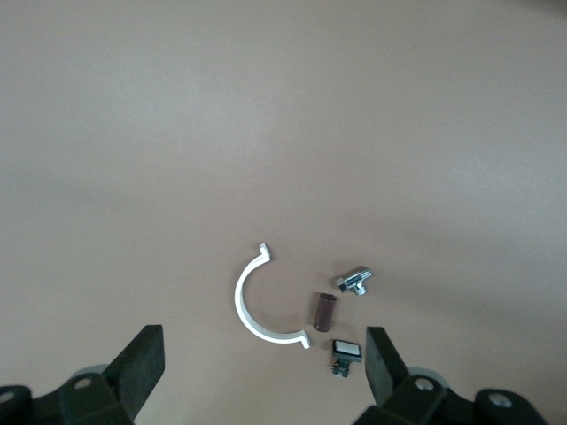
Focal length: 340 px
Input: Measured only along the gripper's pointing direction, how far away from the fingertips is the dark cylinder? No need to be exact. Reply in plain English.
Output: The axial distance from the jaws to the dark cylinder is 16 in.
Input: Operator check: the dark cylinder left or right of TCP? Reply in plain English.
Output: The lateral correction needed for the dark cylinder is to the right.
